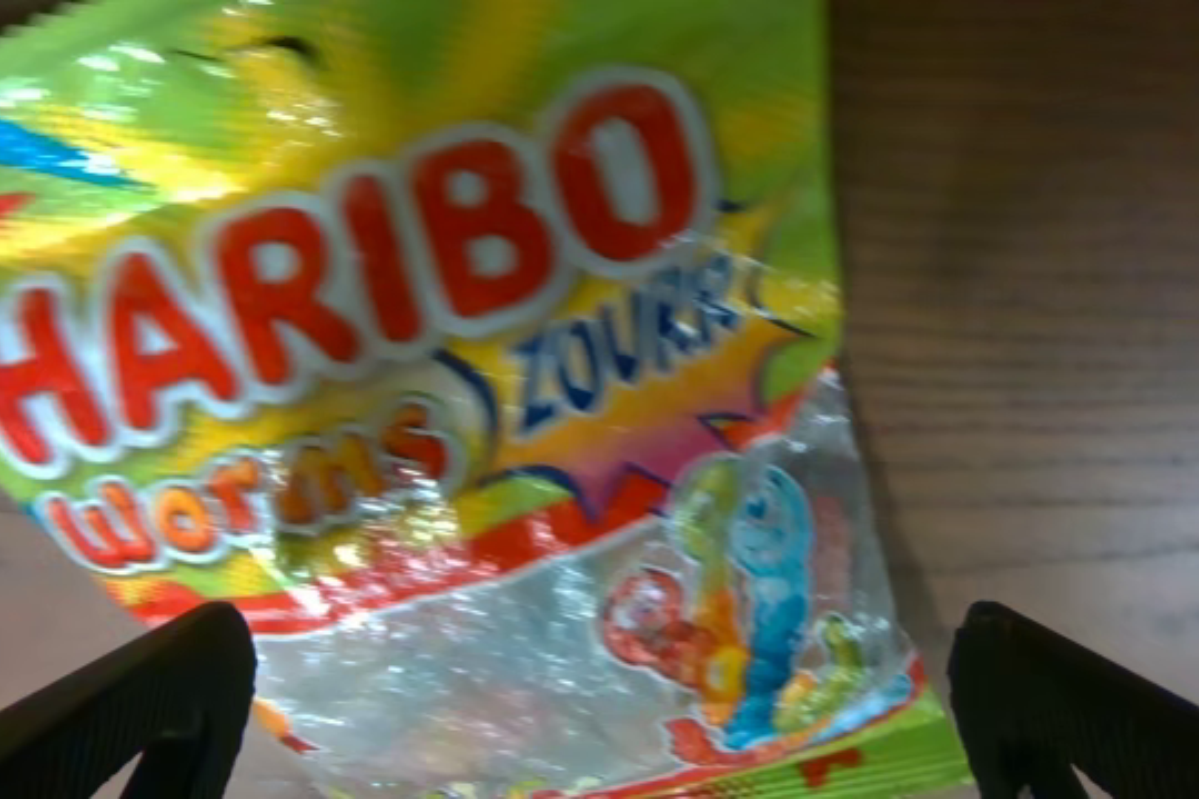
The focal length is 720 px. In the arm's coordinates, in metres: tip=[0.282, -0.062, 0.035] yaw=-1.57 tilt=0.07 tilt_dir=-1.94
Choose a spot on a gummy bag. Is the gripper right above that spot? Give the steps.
Gummy bag: at (369, 296)
Where the gripper would land: (589, 576)
Gap right in the picture ≈ -0.029 m
Gap up in the picture ≈ 0.044 m
Picture right, in the arm's axes = (cos(yaw), sin(yaw)) = (cos(-1.57), sin(-1.57)) = (0.001, -1.000)
Picture up, in the arm's axes = (-sin(yaw), cos(yaw)) = (1.000, 0.001)
Move = gap right × picture right + gap up × picture up = -0.029 × (0.001, -1.000) + 0.044 × (1.000, 0.001) = (0.044, 0.029) m
New position = tip + move = (0.282, -0.062) + (0.044, 0.029) = (0.326, -0.033) m
Length of the move = √(0.044² + 0.029²) = 0.053 m
Lined up (within 0.02 m)? 0.053 ≥ 0.02, so no
